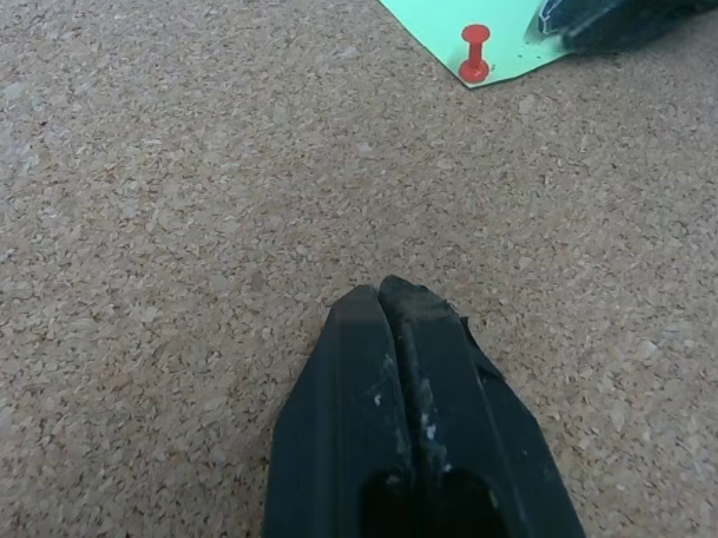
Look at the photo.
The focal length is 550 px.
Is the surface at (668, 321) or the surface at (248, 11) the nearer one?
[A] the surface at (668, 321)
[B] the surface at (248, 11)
[A] the surface at (668, 321)
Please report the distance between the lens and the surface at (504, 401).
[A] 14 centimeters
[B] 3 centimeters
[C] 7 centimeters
[C] 7 centimeters
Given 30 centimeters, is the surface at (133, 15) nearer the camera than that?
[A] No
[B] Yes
[B] Yes
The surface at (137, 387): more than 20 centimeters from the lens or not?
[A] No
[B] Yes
[A] No
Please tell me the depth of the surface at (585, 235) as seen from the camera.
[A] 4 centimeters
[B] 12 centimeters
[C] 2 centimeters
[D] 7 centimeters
[B] 12 centimeters
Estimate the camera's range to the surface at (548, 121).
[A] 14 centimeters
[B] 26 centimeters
[A] 14 centimeters
